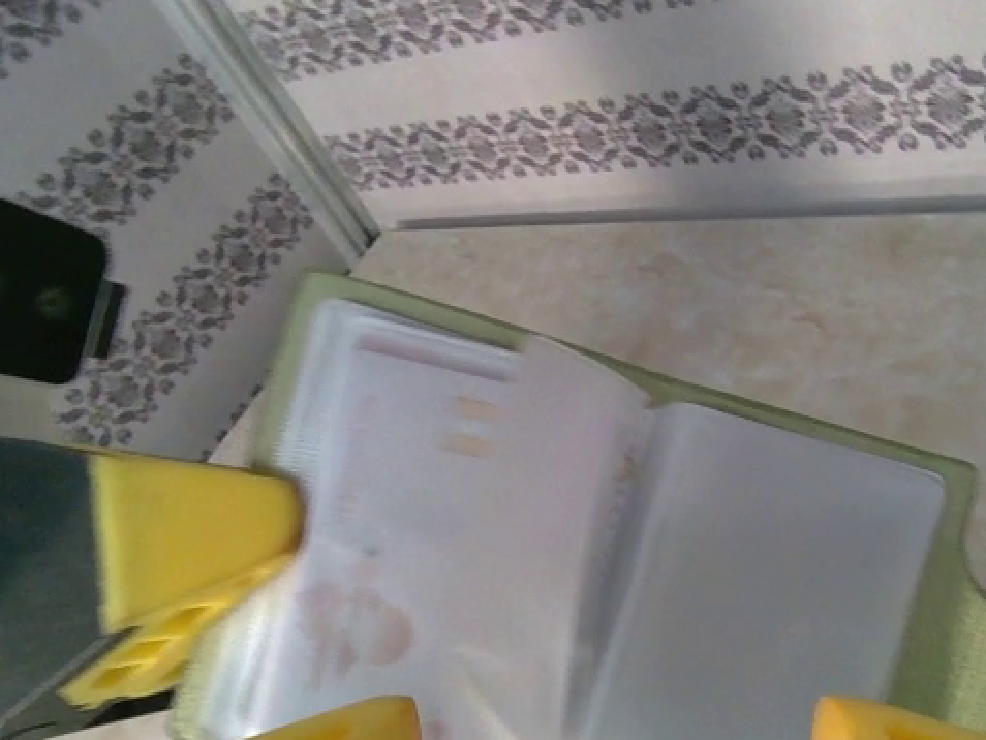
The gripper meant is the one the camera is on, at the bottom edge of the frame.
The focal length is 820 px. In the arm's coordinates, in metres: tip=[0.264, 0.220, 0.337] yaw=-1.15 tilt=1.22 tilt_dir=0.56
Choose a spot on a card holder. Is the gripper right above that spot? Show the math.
Card holder: pixel (778, 610)
Spot straight below the gripper: below the picture
Offset right in the picture: about 0.011 m
Offset up in the picture: about 0.051 m
Picture right, in the arm's axes = (cos(yaw), sin(yaw)) = (cos(-1.15), sin(-1.15)) = (0.408, -0.913)
Picture up, in the arm's axes = (-sin(yaw), cos(yaw)) = (0.913, 0.408)
Move = offset right * picture right + offset up * picture up = 0.011 * (0.408, -0.913) + 0.051 * (0.913, 0.408) = (0.051, 0.011) m
New position = tip + move = (0.264, 0.220) + (0.051, 0.011) = (0.315, 0.231) m
Length of the move = sqrt(0.051^2 + 0.011^2) = 0.052 m
Lined up (within 0.02 m)? 0.052 >= 0.02, so no
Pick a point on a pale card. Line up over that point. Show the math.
Pale card: pixel (387, 569)
Spot straight below the gripper: below the picture
Offset right in the picture: about -0.061 m
Offset up in the picture: about 0.056 m
Picture right, in the arm's axes = (cos(yaw), sin(yaw)) = (cos(-1.15), sin(-1.15)) = (0.408, -0.913)
Picture up, in the arm's axes = (-sin(yaw), cos(yaw)) = (0.913, 0.408)
Move = offset right * picture right + offset up * picture up = -0.061 * (0.408, -0.913) + 0.056 * (0.913, 0.408) = (0.026, 0.079) m
New position = tip + move = (0.264, 0.220) + (0.026, 0.079) = (0.290, 0.299) m
Length of the move = sqrt(0.026^2 + 0.079^2) = 0.083 m
Lined up to begin with (within 0.02 m)? 0.083 >= 0.02, so no
